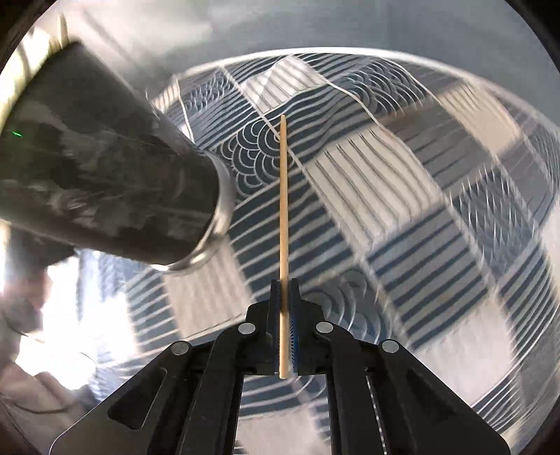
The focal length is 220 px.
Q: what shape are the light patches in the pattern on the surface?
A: roughly square
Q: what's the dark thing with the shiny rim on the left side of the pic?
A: a dark, glossy cup-like container
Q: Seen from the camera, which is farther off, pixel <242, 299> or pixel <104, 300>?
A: pixel <104, 300>
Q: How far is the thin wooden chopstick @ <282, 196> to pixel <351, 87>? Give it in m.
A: about 0.121 meters
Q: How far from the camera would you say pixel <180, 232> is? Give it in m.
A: about 0.127 meters
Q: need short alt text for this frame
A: Gripper over a wooden stick on a patterned surface
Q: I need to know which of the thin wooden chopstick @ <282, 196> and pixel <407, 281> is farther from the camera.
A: the thin wooden chopstick @ <282, 196>
